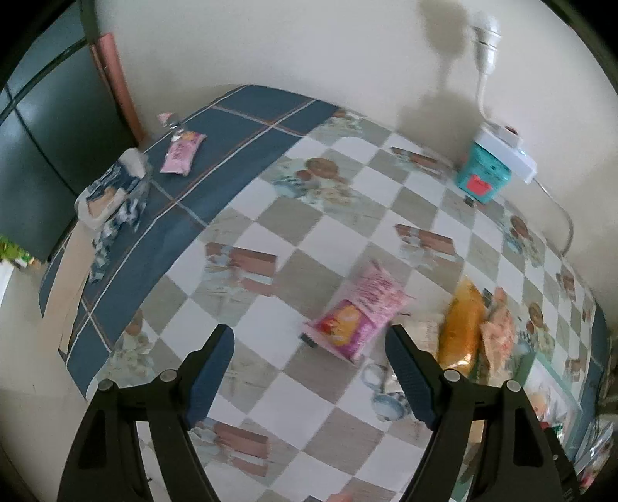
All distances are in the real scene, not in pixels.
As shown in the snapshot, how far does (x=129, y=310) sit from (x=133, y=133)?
4.374 feet

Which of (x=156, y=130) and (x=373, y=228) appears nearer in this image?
(x=373, y=228)

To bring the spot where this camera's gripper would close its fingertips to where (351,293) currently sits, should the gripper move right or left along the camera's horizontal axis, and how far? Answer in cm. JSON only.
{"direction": "right", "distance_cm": 4.3}

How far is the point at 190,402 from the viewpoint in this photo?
0.060 metres

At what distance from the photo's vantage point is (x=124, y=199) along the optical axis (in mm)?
271

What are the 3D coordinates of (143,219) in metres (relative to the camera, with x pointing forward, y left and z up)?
(0.289, 0.247, 0.068)

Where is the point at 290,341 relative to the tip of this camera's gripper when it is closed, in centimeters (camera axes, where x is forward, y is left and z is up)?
(10.5, 1.8, -4.4)

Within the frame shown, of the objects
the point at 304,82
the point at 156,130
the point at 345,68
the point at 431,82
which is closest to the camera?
the point at 431,82

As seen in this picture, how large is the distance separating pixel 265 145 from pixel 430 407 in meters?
0.402

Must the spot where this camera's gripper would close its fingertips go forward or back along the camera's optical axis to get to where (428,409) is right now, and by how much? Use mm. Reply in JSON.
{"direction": "back", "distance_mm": 69}

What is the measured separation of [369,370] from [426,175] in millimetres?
318

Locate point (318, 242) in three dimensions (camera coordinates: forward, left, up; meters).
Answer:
(0.284, -0.013, 0.027)

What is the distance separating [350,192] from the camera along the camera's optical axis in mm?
319

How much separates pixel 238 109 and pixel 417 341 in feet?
1.718

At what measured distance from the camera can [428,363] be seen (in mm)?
78

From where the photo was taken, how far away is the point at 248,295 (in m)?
0.254

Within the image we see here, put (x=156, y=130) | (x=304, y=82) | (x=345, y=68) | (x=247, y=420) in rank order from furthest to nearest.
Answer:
(x=156, y=130), (x=304, y=82), (x=345, y=68), (x=247, y=420)

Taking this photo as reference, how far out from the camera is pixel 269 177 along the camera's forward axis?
32.4 centimetres

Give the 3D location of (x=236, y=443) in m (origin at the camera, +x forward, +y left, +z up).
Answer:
(0.186, 0.074, -0.184)

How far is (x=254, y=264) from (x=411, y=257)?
193 mm

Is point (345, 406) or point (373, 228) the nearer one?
point (345, 406)

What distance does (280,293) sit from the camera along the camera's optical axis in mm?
257

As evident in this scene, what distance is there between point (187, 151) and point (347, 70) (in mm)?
337

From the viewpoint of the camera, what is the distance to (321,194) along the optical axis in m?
0.314

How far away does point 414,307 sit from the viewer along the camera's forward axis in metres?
0.255

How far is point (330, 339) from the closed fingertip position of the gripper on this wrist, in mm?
92

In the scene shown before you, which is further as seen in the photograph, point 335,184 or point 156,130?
point 156,130
